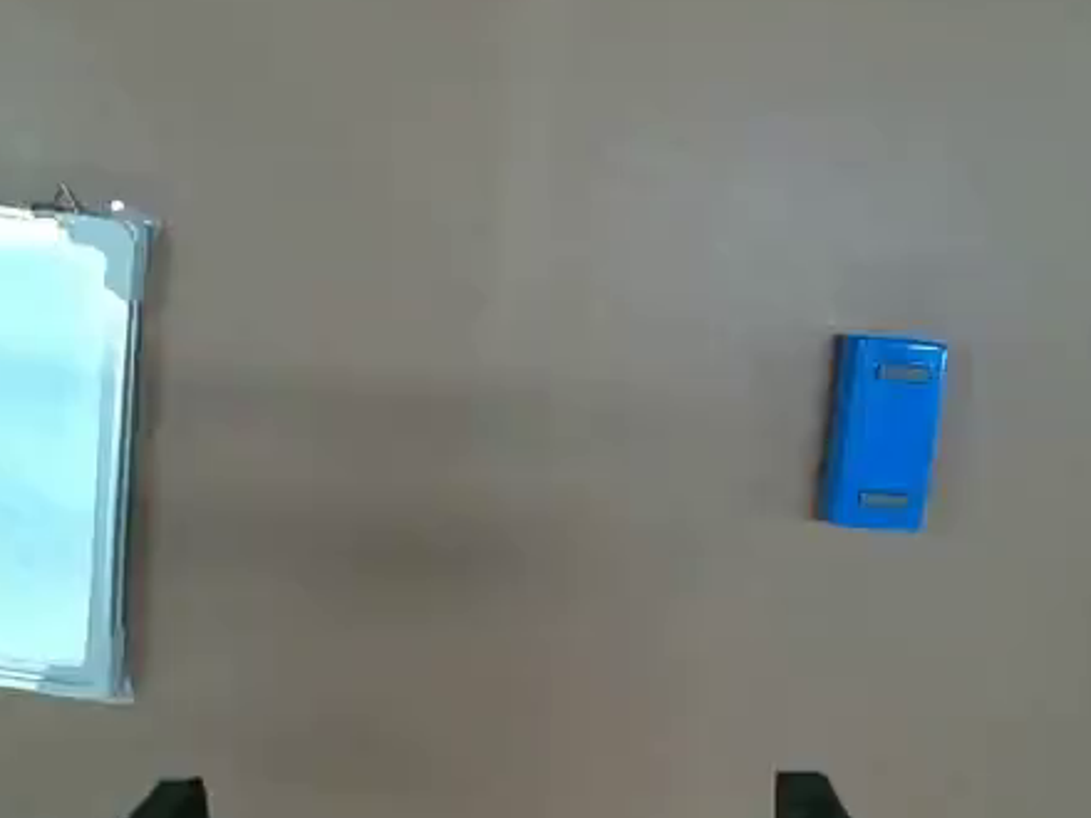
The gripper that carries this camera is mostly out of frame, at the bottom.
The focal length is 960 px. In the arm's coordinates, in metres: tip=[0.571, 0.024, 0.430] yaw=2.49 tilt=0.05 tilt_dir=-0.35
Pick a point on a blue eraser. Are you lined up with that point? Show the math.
Blue eraser: at (888, 375)
Where the gripper would land: (572, 443)
Gap right in the image: about 0.175 m
Gap up in the image: about 0.041 m
Image right, in the arm's axes = (cos(yaw), sin(yaw)) = (cos(2.49), sin(2.49)) = (-0.795, 0.606)
Image up, in the arm's axes = (-sin(yaw), cos(yaw)) = (-0.606, -0.795)
Move = gap right * image right + gap up * image up = 0.175 * (-0.795, 0.606) + 0.041 * (-0.606, -0.795) = (-0.164, 0.073) m
Goal = tip + move = (0.571, 0.024) + (-0.164, 0.073) = (0.407, 0.097) m
Length of the move = sqrt((-0.164)^2 + 0.073^2) = 0.180 m
Lined up (within 0.02 m)? 0.180 >= 0.02, so no
